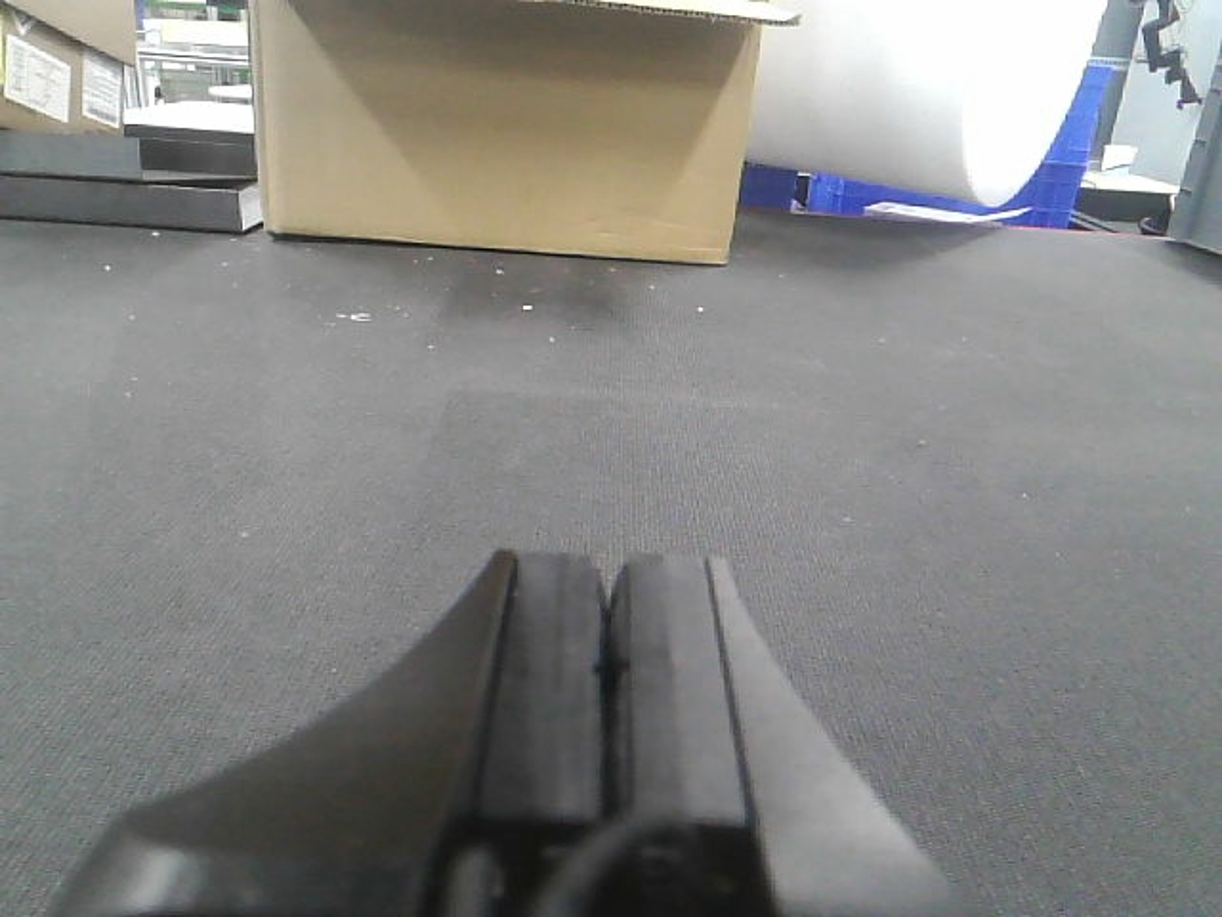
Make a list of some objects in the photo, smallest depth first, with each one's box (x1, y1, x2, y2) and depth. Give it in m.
- brown cardboard box: [252, 0, 758, 264], 0.856 m
- brown cardboard box: [0, 0, 136, 134], 0.925 m
- white plastic roll: [748, 0, 1107, 206], 0.962 m
- blue plastic crate: [739, 162, 798, 210], 1.274 m
- blue plastic crate: [808, 65, 1115, 229], 1.466 m

